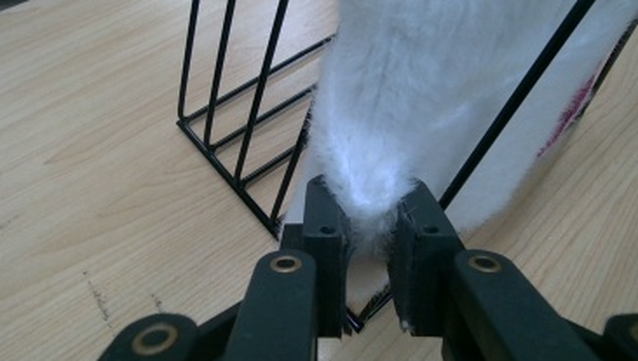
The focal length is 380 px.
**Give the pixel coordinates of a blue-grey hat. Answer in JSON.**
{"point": null}

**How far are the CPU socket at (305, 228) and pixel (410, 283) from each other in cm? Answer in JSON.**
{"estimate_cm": null}

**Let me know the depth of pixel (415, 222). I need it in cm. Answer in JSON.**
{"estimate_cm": 8.1}

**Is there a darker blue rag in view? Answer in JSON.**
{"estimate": false}

